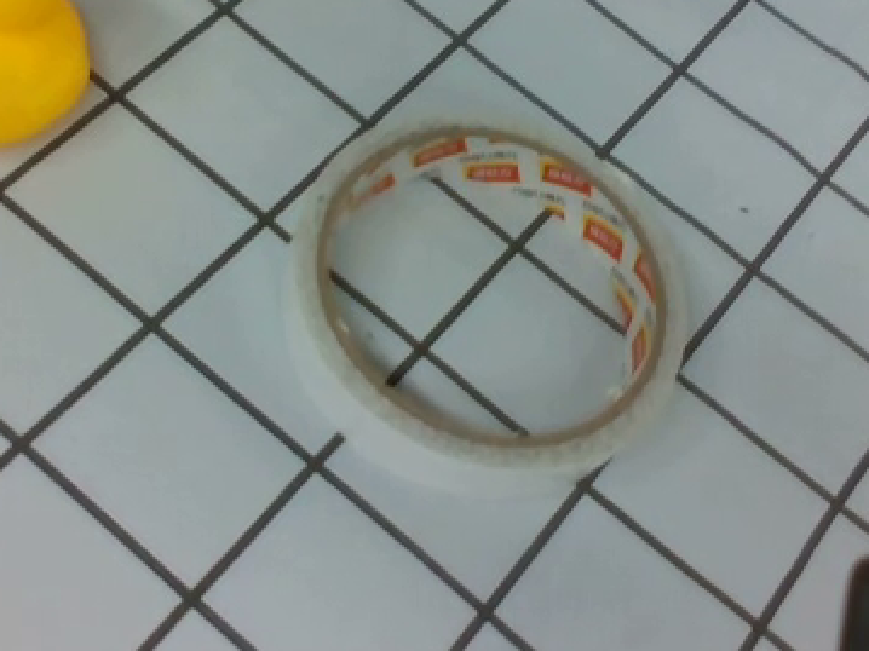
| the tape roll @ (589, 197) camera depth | 14.0 inches |
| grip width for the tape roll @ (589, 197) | 3.7 inches |
